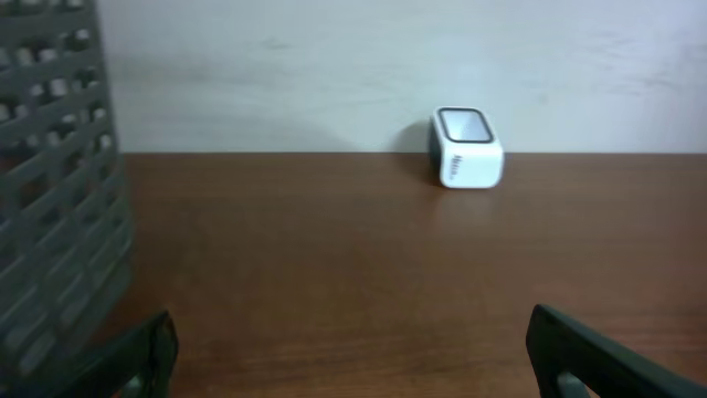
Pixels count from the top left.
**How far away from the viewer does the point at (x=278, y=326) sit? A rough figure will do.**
12 inches

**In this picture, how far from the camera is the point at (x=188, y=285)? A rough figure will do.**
13 inches

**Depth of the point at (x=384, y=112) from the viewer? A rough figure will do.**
24 inches

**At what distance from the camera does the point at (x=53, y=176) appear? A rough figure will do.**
9 inches

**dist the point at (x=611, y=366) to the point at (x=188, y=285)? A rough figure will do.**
14 inches

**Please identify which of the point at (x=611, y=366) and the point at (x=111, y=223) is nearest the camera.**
the point at (x=611, y=366)

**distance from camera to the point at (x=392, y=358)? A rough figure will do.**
11 inches

